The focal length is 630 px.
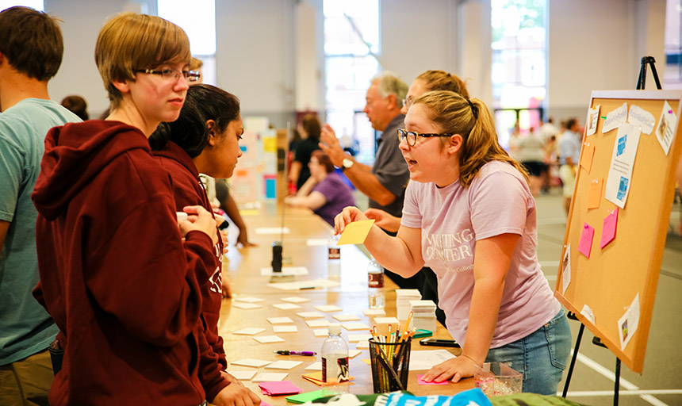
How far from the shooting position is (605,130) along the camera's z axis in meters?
1.98

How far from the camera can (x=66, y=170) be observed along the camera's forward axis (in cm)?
114

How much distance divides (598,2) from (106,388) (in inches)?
794

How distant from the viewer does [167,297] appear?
1.14 m

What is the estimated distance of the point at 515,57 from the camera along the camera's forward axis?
18.6m

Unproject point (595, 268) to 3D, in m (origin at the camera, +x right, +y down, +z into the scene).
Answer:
(0.74, 0.19, 1.86)

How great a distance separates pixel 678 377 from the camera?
3.86m

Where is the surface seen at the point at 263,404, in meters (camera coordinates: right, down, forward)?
(-0.19, 0.51, 1.59)

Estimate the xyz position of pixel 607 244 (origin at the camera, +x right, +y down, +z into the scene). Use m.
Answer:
(0.75, 0.12, 1.78)

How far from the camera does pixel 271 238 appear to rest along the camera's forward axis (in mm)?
4852

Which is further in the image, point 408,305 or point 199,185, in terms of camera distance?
point 408,305

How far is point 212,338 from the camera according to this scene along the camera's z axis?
5.09ft

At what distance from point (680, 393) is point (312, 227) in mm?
2963

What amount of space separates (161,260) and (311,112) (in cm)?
1582

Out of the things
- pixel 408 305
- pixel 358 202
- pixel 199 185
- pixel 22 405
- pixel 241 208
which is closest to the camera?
pixel 199 185

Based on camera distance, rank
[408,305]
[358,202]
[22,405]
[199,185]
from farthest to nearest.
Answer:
1. [358,202]
2. [408,305]
3. [22,405]
4. [199,185]

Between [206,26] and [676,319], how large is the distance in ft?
50.7

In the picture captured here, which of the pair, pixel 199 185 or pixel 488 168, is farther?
pixel 488 168

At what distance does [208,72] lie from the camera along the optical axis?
18.0 metres

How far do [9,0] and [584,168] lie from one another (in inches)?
559

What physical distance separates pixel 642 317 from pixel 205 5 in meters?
17.9

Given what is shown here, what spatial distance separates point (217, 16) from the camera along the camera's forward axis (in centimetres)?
1770

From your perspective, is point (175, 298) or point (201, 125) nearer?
point (175, 298)
